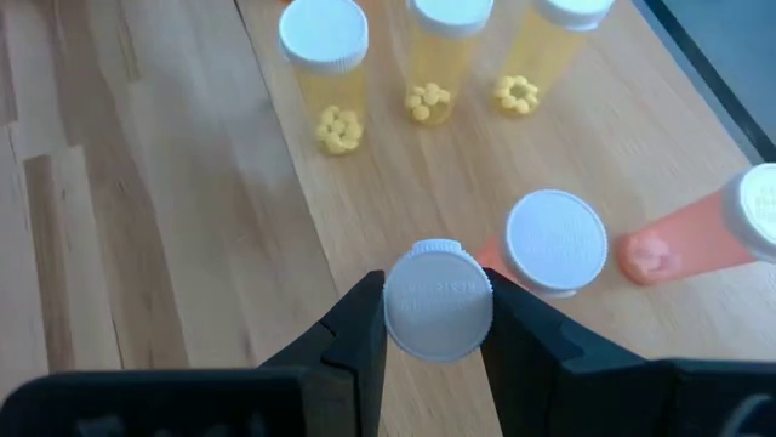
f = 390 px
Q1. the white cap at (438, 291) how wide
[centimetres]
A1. 2.4 cm

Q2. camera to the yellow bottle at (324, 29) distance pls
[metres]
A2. 0.115 m

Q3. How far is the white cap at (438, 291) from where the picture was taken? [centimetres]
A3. 8.9 cm

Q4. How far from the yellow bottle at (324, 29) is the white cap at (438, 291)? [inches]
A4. 3.2 in

